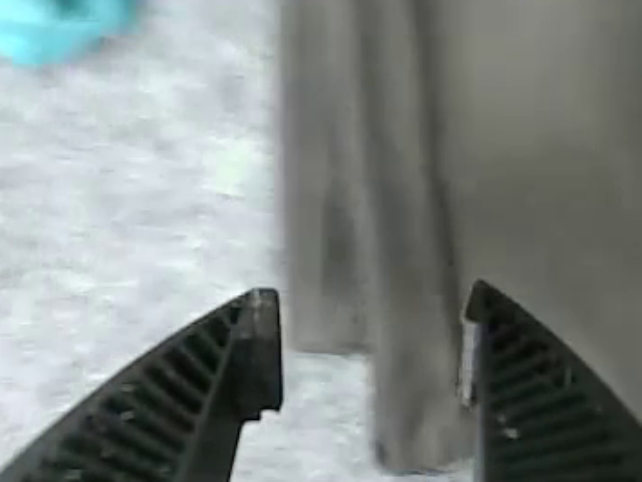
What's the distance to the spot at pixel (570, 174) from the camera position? Approx. 16.9 cm
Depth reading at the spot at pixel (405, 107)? Approx. 17.0 cm
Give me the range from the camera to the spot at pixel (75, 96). Approx. 17.9 cm
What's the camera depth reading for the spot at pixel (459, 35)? Approx. 16.6 cm
